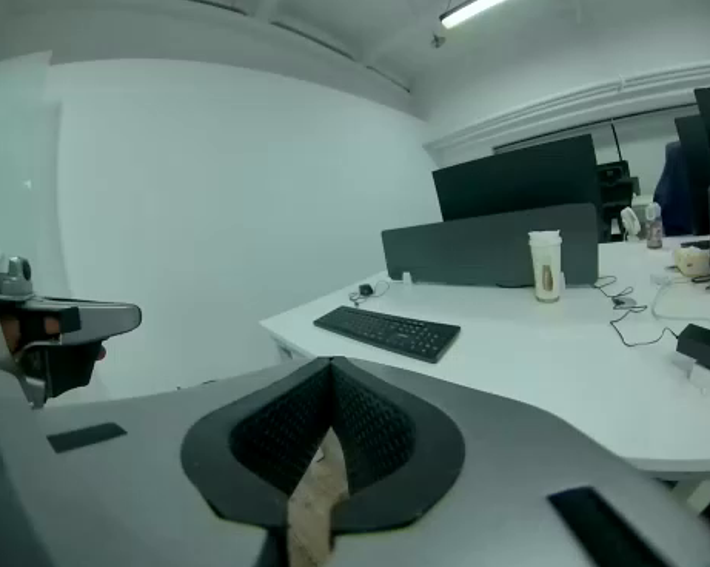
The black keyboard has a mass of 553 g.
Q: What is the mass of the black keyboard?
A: The black keyboard has a mass of 553 g.
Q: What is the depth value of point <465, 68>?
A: 232.5 centimeters
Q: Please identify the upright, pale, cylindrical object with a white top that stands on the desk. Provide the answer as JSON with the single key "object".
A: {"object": "cup"}
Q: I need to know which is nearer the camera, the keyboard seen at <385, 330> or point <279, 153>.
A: the keyboard seen at <385, 330>
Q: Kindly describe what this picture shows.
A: The picture shows a wide-angle view of a white-walled office, with a gripper in the foreground and a white desk bearing various items beyond it.
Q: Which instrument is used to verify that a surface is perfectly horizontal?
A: A spirit level
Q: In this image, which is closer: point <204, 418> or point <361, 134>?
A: point <204, 418>
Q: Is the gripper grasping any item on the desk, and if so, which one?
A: No item on the desk
